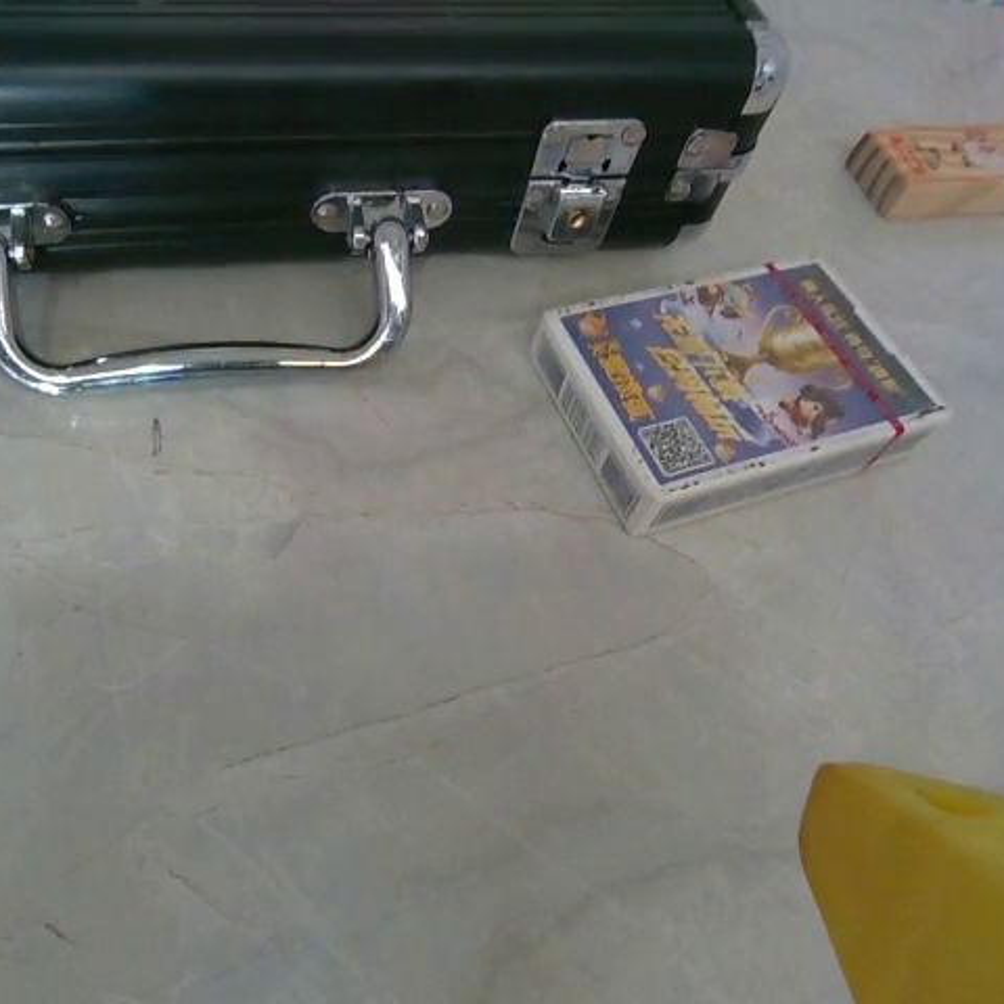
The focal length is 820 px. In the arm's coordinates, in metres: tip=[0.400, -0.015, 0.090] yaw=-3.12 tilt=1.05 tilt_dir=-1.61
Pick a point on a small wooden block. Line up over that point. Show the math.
Small wooden block: at (921, 172)
Where the gripper would land: (345, 908)
Gap right in the image ~ 0.180 m
Gap up in the image ~ 0.212 m
Image right, in the arm's axes = (cos(yaw), sin(yaw)) = (cos(-3.12), sin(-3.12)) = (-1.000, -0.022)
Image up, in the arm's axes = (-sin(yaw), cos(yaw)) = (0.022, -1.000)
Move = gap right * image right + gap up * image up = 0.180 * (-1.000, -0.022) + 0.212 * (0.022, -1.000) = (-0.175, -0.216) m
New position = tip + move = (0.400, -0.015) + (-0.175, -0.216) = (0.225, -0.231) m
Distance to move = sqrt((-0.175)**2 + (-0.216)**2) = 0.278 m
Lined up before moving (within 0.02 m)? 0.278 >= 0.02, so no
